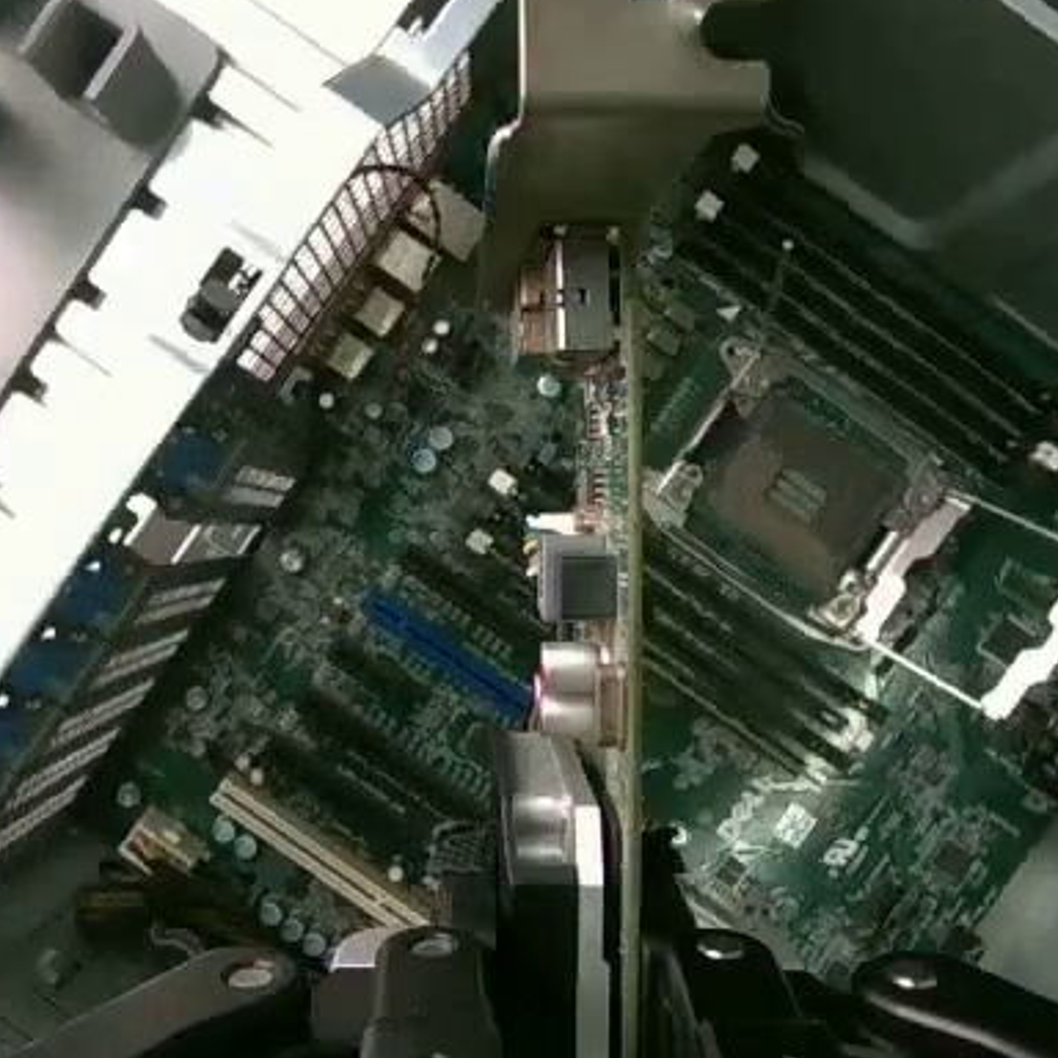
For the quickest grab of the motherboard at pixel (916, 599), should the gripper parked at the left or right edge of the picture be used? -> right
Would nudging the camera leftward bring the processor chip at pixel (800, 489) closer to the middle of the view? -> no
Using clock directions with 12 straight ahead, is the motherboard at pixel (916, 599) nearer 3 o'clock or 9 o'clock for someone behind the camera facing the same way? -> 3 o'clock
